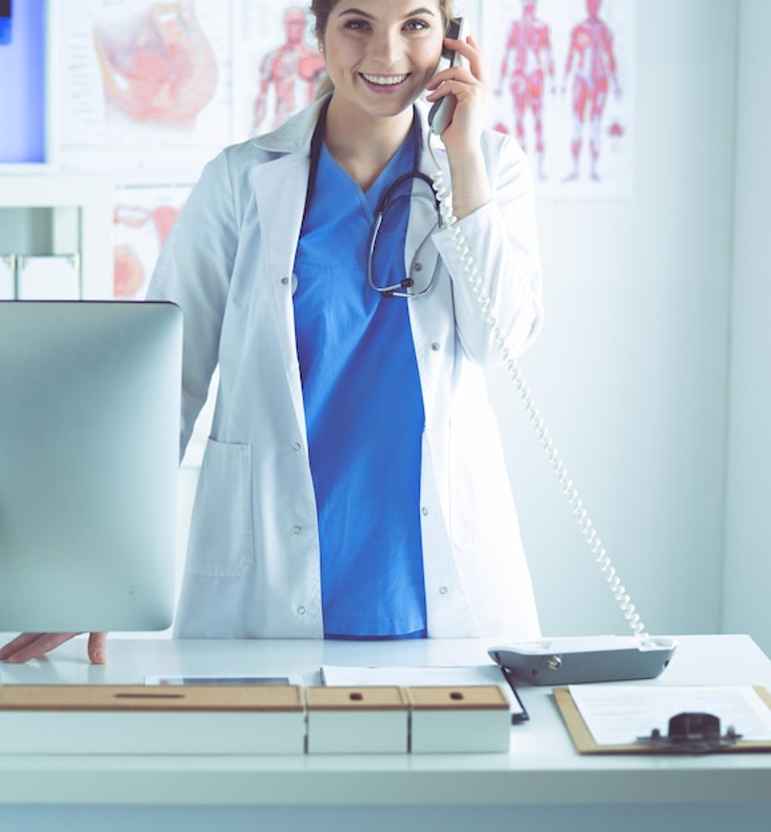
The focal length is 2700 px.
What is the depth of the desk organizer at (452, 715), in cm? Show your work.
Opposite edges: (409, 720), (511, 718)
Actual size ~ 11.4 cm
Size in the image = sqrt((511 - 409)**2 + (720 - 718)**2) = 102 px
Depth = focal length * actual size / size in the image = 2700 * 11.4 / 102 = 301.8 cm
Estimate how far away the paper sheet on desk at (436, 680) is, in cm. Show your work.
Opposite edges: (320, 669), (527, 712)
Actual size ~ 25.5 cm
Size in the image = sqrt((527 - 320)**2 + (712 - 669)**2) = 211 px
Depth = focal length * actual size / size in the image = 2700 * 25.5 / 211 = 326.3 cm
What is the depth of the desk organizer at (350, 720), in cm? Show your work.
Opposite edges: (306, 719), (408, 719)
Actual size ~ 11.3 cm
Size in the image = 408 - 306 = 102 px
Depth = focal length * actual size / size in the image = 2700 * 11.3 / 102 = 299.1 cm
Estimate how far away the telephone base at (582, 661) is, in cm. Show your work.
Opposite edges: (489, 656), (676, 643)
Actual size ~ 22.6 cm
Size in the image = sqrt((676 - 489)**2 + (656 - 643)**2) = 187 px
Depth = focal length * actual size / size in the image = 2700 * 22.6 / 187 = 326.3 cm
